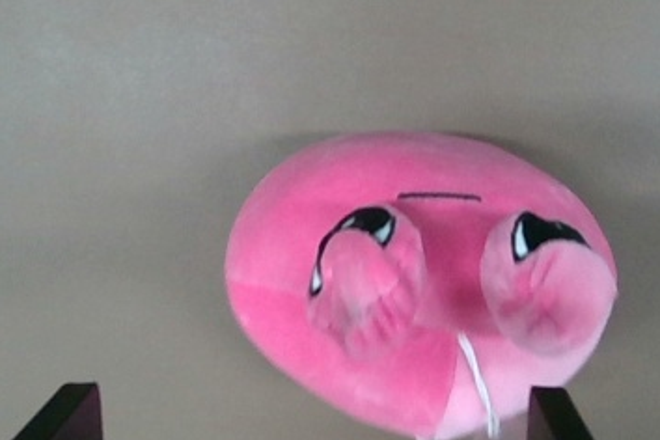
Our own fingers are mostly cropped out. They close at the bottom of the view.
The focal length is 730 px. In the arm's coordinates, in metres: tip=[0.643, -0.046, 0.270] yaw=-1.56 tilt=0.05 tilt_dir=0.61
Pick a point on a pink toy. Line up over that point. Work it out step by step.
Pink toy: pixel (414, 273)
Going straight down, the gripper lands at: (338, 319)
Error right in the image ≈ 0.027 m
Error up in the image ≈ 0.016 m
Image right, in the arm's axes = (cos(yaw), sin(yaw)) = (cos(-1.56), sin(-1.56)) = (0.011, -1.000)
Image up, in the arm's axes = (-sin(yaw), cos(yaw)) = (1.000, 0.011)
Move = error right × image right + error up × image up = 0.027 × (0.011, -1.000) + 0.016 × (1.000, 0.011) = (0.016, -0.027) m
New position = tip + move = (0.643, -0.046) + (0.016, -0.027) = (0.659, -0.073) m
Length of the move = √(0.016² + (-0.027)²) = 0.031 m
Already lined up (within 0.02 m)? 0.031 ≥ 0.02, so no
